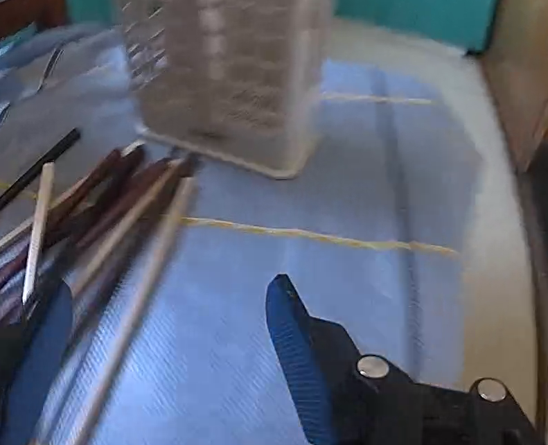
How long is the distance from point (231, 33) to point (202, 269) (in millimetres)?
130

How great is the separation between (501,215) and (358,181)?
0.80m

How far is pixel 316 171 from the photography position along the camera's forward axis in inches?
11.50

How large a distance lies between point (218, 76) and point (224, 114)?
0.089 ft

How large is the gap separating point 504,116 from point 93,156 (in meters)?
1.27

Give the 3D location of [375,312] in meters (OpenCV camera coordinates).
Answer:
(0.056, 0.048, 0.221)

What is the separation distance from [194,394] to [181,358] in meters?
0.02

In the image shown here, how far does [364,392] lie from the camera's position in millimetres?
79

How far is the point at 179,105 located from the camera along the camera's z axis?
0.854 feet

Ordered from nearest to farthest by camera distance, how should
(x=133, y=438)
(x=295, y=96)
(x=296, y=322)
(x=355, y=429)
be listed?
(x=355, y=429) < (x=296, y=322) < (x=133, y=438) < (x=295, y=96)

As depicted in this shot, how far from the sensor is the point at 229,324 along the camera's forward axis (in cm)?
21.1

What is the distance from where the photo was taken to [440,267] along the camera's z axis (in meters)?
0.24

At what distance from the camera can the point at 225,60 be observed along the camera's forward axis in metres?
0.23

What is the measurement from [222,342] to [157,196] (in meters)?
0.11

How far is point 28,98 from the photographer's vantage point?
315 mm

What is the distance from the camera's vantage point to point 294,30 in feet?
0.67

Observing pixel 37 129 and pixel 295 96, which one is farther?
pixel 37 129

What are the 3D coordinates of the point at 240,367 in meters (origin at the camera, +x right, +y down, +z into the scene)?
(-0.014, 0.069, 0.196)

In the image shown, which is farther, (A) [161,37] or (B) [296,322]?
(A) [161,37]

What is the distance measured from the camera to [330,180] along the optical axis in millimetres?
287

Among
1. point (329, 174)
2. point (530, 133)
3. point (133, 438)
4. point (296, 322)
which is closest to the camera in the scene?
point (296, 322)

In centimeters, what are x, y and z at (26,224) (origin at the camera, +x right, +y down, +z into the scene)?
(-15.3, 0.4, 23.5)

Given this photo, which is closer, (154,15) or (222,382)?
(222,382)
